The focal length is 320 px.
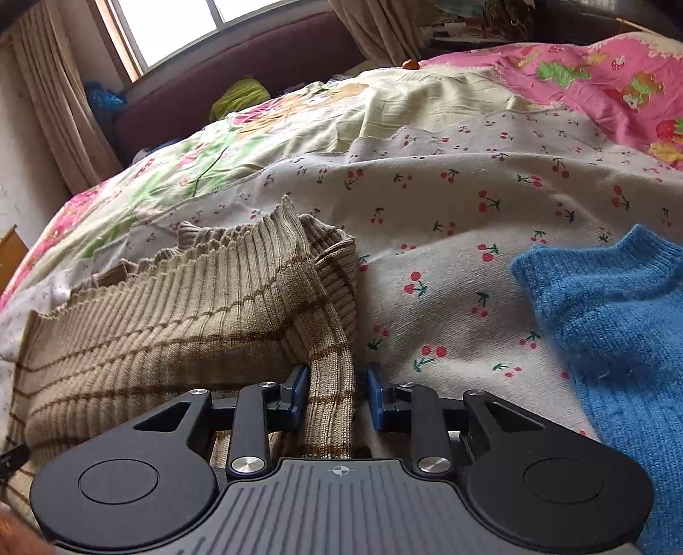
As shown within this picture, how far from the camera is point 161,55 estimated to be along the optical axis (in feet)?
4.67

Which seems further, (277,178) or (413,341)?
(277,178)

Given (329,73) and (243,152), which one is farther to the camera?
(329,73)

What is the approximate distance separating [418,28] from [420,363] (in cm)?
168.9

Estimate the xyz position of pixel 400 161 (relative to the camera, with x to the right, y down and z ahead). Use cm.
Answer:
(4.1, -9.5, 20.9)

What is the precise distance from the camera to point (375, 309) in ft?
0.53

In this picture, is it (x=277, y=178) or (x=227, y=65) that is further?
(x=227, y=65)

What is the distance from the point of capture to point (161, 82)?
1.45 metres

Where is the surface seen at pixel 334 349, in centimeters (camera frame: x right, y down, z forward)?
(-0.4, 2.2, 12.9)

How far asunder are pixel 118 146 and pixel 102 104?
1.116 feet

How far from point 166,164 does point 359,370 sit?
764 millimetres

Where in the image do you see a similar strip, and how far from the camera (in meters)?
(331, 401), 0.110 meters

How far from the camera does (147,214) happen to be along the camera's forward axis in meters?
0.35

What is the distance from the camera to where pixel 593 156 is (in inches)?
8.24

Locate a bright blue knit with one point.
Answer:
[615,325]

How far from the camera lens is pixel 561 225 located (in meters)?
0.15

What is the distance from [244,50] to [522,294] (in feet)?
6.31

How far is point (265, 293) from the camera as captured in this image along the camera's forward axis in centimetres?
15.1

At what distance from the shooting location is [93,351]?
16.2 cm
